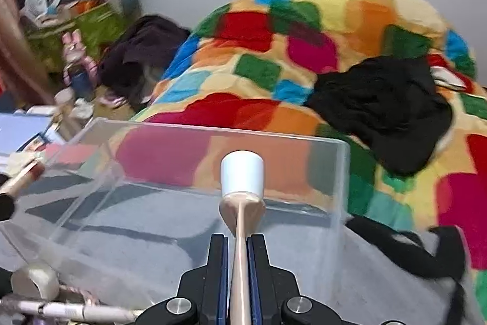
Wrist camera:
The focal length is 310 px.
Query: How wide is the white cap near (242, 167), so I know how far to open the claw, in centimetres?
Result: 2.2 centimetres
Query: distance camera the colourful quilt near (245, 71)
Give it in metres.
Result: About 0.670 metres from the camera.
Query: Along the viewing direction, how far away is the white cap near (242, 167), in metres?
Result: I'd estimate 0.155 metres.
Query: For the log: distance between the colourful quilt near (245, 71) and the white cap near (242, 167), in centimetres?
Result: It comes to 55.8 centimetres.
